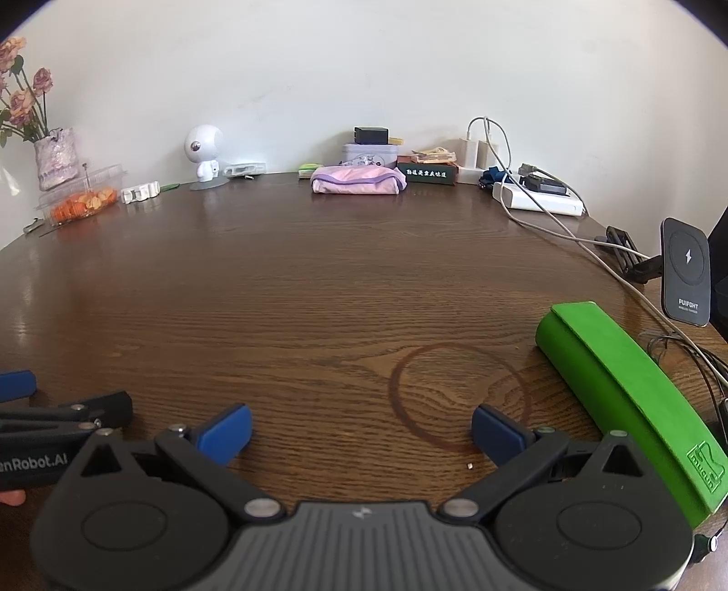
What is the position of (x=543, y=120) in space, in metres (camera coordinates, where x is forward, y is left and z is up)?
(0.537, -0.381, 0.440)

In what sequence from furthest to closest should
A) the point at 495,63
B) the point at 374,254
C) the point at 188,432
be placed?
the point at 495,63, the point at 374,254, the point at 188,432

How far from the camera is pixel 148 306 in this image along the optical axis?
23.9 cm

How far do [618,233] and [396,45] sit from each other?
522 mm

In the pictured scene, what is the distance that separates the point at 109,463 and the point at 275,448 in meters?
0.09

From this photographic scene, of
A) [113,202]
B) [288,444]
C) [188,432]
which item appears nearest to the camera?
[188,432]

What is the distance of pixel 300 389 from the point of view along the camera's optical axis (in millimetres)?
175

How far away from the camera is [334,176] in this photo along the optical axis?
0.47 metres

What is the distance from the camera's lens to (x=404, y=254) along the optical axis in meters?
0.31

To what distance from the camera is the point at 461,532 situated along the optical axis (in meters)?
0.05

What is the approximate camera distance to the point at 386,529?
0.166 ft

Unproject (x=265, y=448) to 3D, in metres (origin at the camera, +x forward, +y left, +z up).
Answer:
(0.144, 0.045, -0.055)

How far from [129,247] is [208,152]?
300 mm

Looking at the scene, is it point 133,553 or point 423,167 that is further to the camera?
point 423,167

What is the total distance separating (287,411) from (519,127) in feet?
2.32

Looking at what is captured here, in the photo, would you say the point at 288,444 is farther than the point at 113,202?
No

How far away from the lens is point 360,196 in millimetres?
475

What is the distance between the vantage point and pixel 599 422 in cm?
14.3

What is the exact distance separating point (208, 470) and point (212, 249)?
308 millimetres

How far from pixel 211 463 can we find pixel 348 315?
0.17 m

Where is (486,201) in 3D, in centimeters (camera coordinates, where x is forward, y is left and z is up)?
(48.3, -19.5, 20.2)

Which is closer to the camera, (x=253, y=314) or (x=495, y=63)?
(x=253, y=314)

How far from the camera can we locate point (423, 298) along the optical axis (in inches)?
9.72
